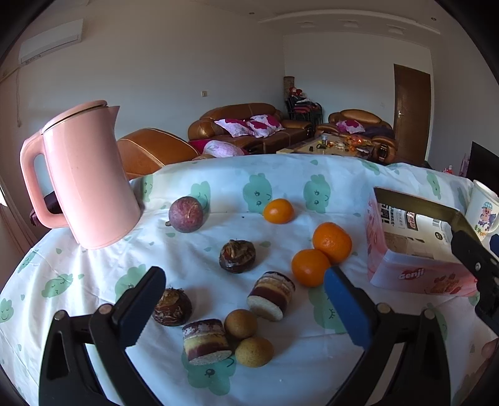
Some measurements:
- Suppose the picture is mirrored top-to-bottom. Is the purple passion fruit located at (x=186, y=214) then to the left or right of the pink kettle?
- Right
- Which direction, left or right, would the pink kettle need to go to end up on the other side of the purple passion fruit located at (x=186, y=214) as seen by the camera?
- Right
